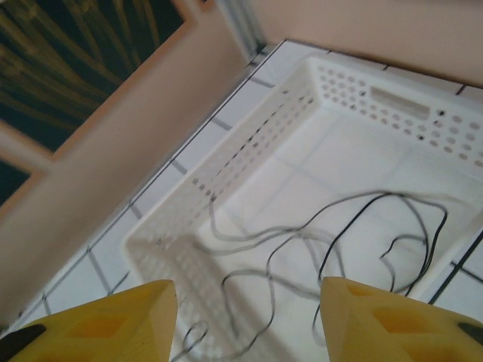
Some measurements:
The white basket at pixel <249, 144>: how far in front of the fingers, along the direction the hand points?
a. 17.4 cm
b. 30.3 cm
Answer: b.
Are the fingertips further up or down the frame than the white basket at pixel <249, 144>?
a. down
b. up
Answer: a.
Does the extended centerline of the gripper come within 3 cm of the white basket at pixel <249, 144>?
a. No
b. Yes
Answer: a.
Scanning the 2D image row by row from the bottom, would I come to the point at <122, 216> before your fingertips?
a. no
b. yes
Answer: a.
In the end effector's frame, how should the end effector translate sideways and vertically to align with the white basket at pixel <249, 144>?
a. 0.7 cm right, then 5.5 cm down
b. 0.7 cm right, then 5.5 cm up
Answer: a.
